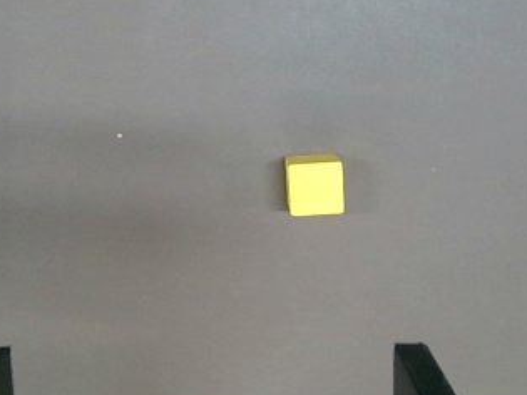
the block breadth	0.056 m
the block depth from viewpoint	0.601 m
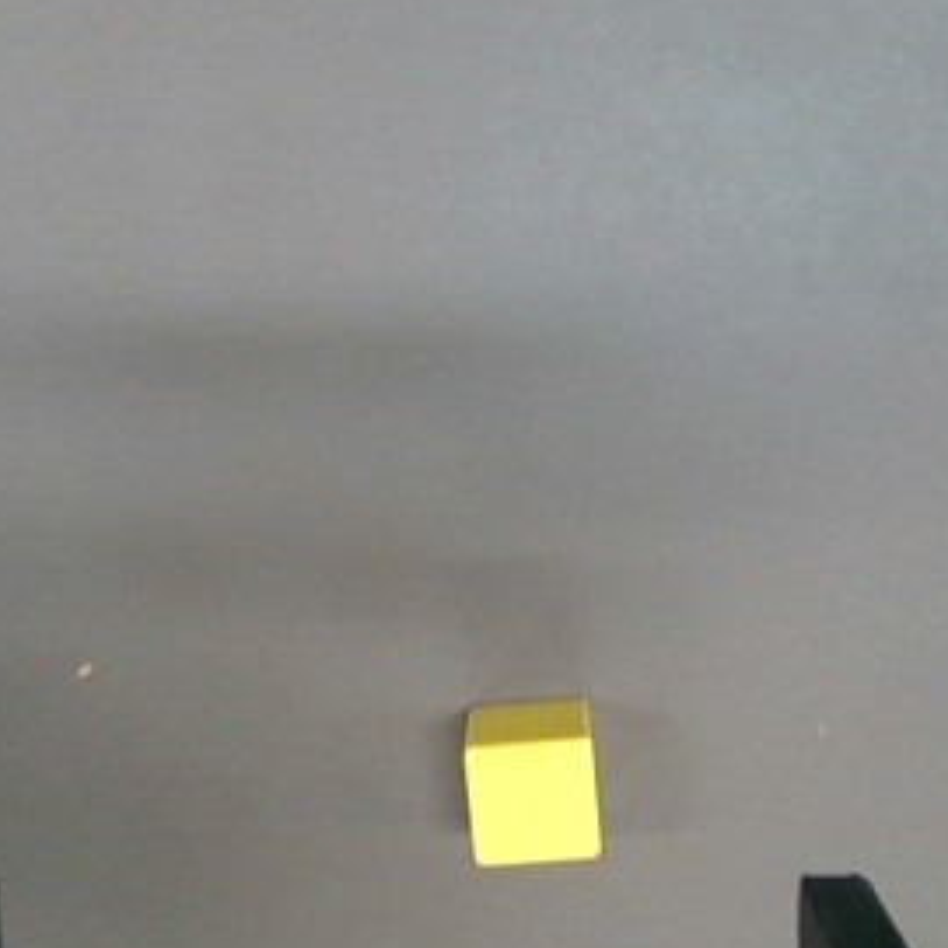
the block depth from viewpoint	0.529 m
